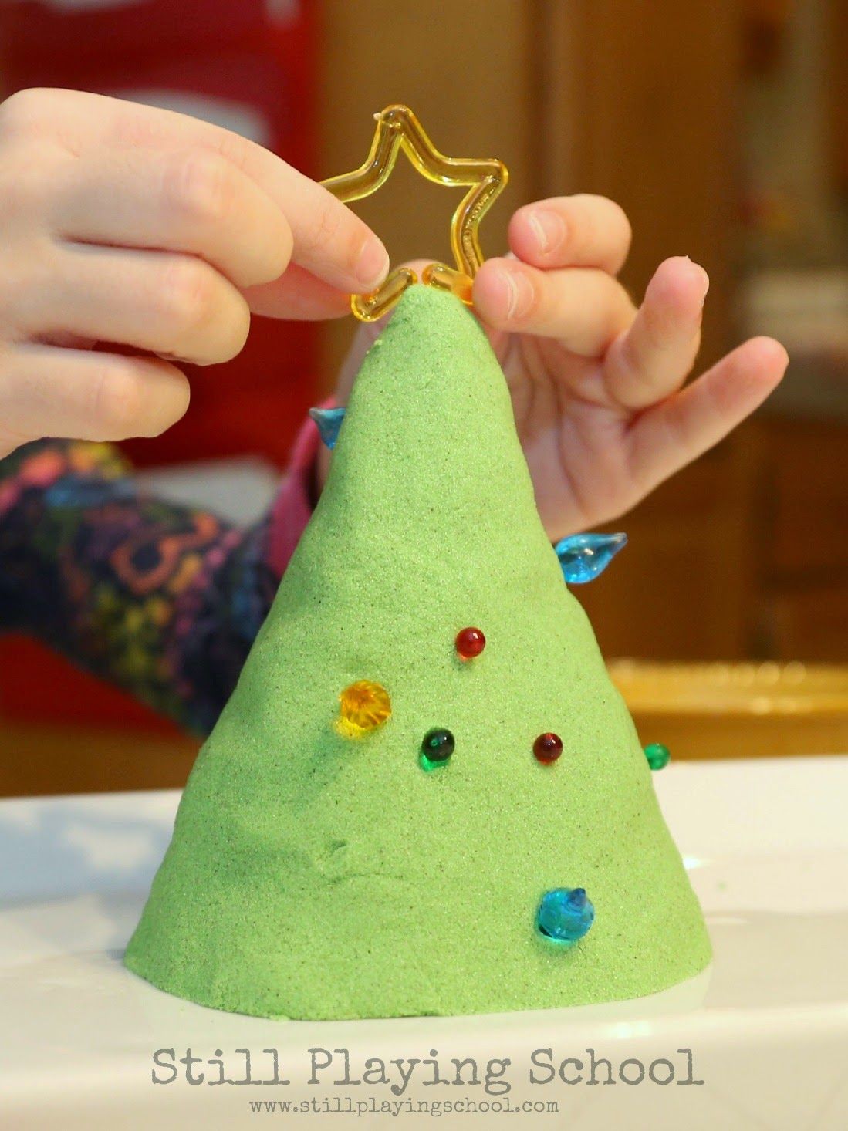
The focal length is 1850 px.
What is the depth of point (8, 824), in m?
0.372
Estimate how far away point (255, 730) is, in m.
0.310
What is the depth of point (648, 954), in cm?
30.5
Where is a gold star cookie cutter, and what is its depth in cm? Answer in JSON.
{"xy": [437, 171], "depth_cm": 34.9}
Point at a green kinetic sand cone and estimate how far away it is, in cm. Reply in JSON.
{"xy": [448, 761], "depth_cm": 30.1}
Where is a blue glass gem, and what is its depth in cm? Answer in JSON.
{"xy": [587, 555], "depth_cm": 34.3}
